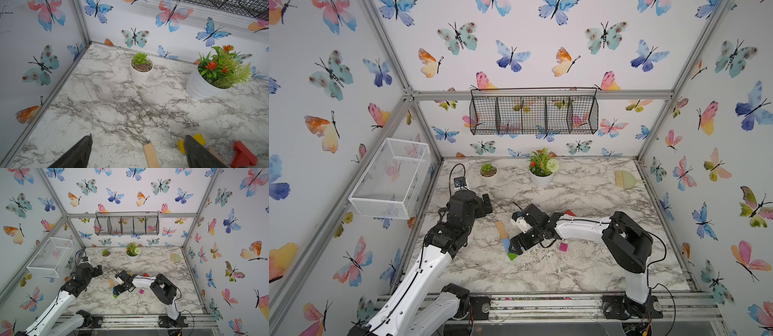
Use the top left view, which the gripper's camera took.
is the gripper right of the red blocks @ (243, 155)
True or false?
False.
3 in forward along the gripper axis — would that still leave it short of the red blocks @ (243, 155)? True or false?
True.
